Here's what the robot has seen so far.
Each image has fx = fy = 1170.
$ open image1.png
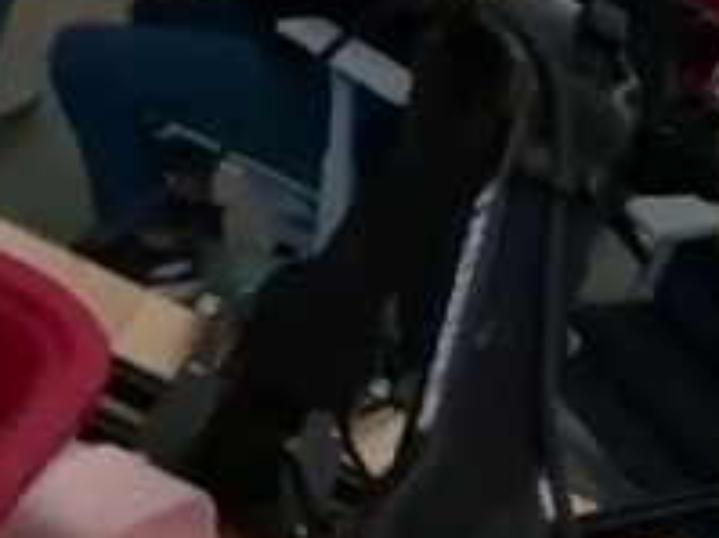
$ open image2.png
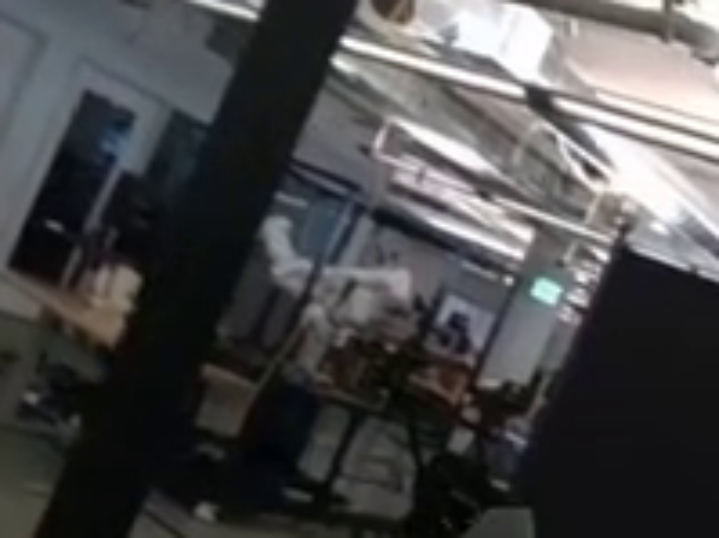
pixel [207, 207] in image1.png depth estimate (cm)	210.6
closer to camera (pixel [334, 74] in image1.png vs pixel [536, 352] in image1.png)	pixel [536, 352] in image1.png
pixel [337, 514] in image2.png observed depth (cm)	636.9
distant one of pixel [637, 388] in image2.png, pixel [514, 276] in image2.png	pixel [514, 276] in image2.png
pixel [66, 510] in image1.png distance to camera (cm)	64.1
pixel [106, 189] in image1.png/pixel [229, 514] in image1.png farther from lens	pixel [106, 189] in image1.png
